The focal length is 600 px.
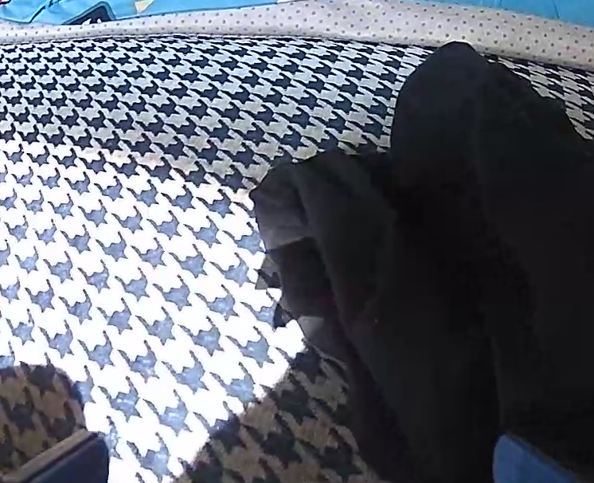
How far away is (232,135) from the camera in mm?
386

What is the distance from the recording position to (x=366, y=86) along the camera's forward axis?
41.7 centimetres

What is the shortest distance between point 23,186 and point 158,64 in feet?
0.526

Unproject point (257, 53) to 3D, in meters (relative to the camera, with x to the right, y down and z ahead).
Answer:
(-0.032, -0.152, 0.465)

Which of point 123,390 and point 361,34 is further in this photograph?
point 361,34

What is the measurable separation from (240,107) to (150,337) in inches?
7.58

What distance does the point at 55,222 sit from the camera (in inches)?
13.40

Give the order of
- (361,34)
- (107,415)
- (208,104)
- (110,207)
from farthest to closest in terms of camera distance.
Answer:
(361,34) → (208,104) → (110,207) → (107,415)

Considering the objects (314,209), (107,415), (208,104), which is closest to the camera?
(107,415)

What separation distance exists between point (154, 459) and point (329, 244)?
0.398 feet

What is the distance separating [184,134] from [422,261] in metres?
0.209

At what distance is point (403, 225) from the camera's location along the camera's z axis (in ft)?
0.839

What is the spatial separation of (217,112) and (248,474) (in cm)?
25.9

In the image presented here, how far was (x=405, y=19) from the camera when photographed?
455mm

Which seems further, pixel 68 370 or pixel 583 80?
pixel 583 80

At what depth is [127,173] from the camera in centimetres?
36.8

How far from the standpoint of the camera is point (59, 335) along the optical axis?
0.280 meters

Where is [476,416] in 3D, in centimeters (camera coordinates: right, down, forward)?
(7.0, 6.7, 21.7)

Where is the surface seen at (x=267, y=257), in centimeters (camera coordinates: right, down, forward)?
(-1.5, 0.8, 31.2)

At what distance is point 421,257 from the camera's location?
0.249 meters

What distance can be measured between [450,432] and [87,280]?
20.2cm

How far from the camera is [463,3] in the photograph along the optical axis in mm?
452

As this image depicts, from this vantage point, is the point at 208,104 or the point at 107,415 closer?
the point at 107,415
